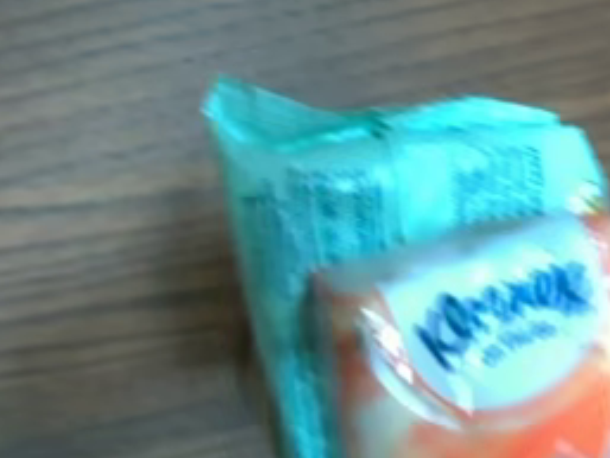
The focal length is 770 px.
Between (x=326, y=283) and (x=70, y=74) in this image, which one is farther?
(x=70, y=74)

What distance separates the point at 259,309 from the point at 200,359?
4.45 inches

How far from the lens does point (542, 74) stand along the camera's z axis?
263 millimetres

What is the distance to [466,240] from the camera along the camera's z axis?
0.122 m

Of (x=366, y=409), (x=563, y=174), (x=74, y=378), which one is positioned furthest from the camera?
(x=74, y=378)

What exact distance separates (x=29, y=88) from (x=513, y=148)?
6.11 inches

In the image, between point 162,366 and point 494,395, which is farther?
point 162,366

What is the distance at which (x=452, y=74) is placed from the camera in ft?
0.844

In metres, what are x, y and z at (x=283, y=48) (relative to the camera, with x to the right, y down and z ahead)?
(-0.006, -0.057, 0.248)

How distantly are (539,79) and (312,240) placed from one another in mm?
168

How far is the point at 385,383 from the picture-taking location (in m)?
0.114

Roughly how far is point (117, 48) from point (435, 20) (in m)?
0.103

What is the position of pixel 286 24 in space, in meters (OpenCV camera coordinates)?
(-0.005, -0.065, 0.248)

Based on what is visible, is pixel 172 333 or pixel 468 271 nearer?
pixel 468 271

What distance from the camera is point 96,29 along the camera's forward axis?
0.238 m

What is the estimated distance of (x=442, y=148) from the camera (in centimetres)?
13.2

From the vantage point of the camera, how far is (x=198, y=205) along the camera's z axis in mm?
242

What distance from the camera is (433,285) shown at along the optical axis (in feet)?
0.381

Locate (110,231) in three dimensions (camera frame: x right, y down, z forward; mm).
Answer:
(-58, 1, 237)

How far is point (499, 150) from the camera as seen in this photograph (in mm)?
135

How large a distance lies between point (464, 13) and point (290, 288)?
0.544 ft

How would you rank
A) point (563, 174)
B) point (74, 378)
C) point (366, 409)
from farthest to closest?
point (74, 378)
point (563, 174)
point (366, 409)

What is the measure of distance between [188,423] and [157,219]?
2.49 inches
